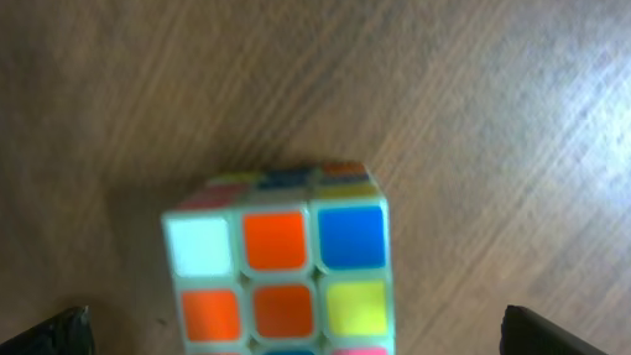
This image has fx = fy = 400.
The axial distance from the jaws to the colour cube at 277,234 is 1.4 centimetres.
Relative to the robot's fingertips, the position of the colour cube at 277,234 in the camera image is higher.
